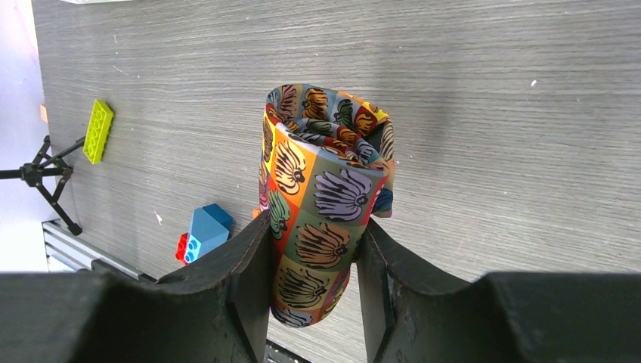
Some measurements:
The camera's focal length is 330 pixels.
As far as I can tell, the spot at pixel x=288, y=58 is 29.7 cm from the camera.
The direct distance between the spot at pixel x=267, y=171 and the spot at pixel x=233, y=212 works out to 26.0 cm.
From where the picture was taken, the spot at pixel x=233, y=212 is about 36.9 cm away.
Measured from the camera, the spot at pixel x=267, y=171 is 12.4 cm away.
Measured in 3D, the distance from the spot at pixel x=618, y=147 to the spot at pixel x=288, y=58 is 24.9 cm.
